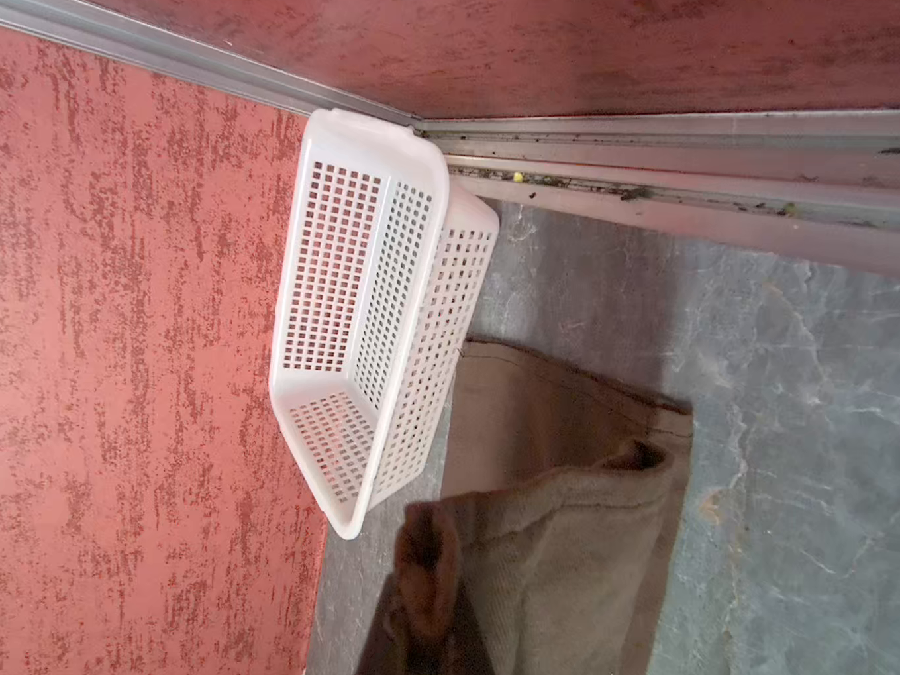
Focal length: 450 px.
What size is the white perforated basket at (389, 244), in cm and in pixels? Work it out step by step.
Physical size ≈ 34.6 cm
Edges: (341, 536), (409, 130)
Size in pixels = sqrt((409 - 341)^2 + (536 - 130)^2) = 412 px
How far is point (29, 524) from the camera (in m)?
0.492
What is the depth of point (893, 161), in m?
0.236
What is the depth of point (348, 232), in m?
0.541
